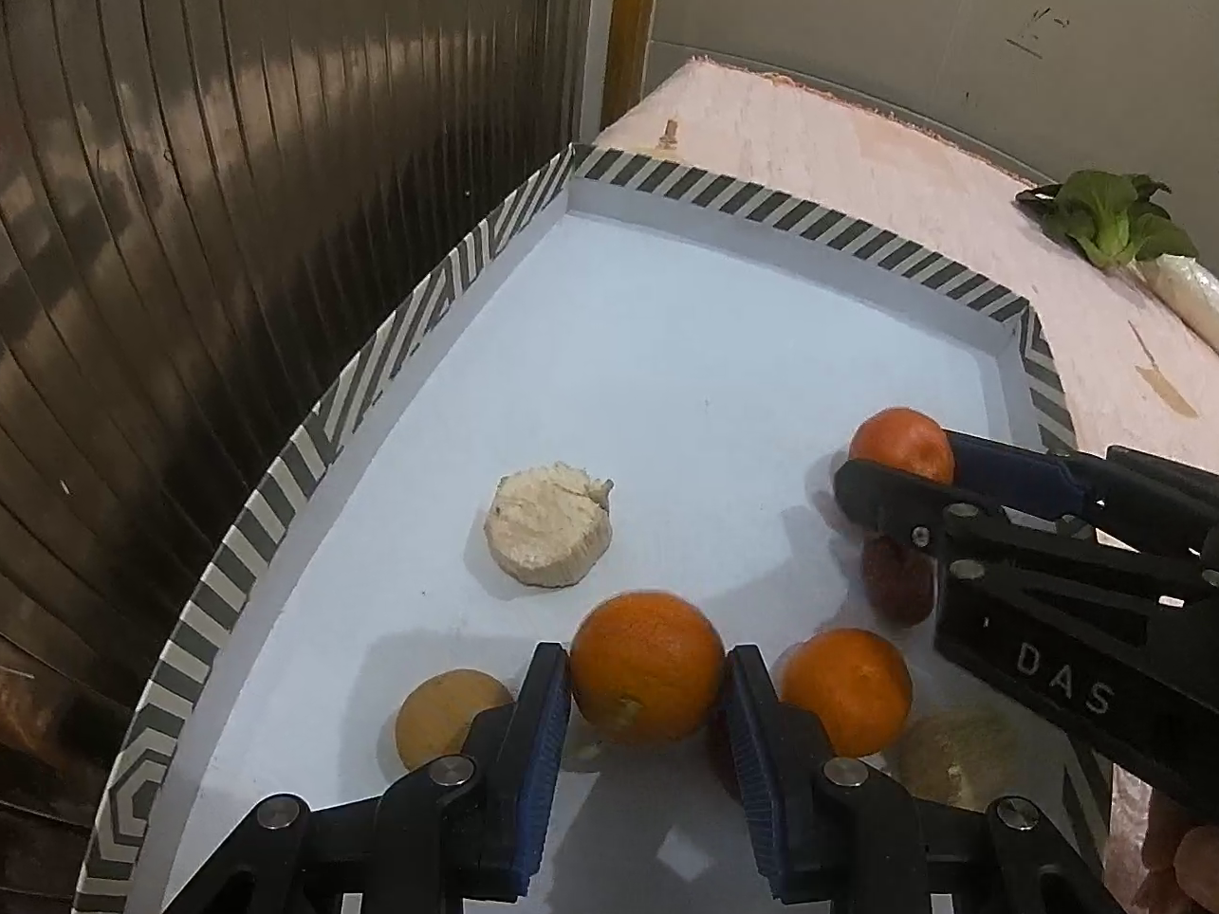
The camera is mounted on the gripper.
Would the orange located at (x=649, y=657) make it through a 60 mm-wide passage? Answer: yes
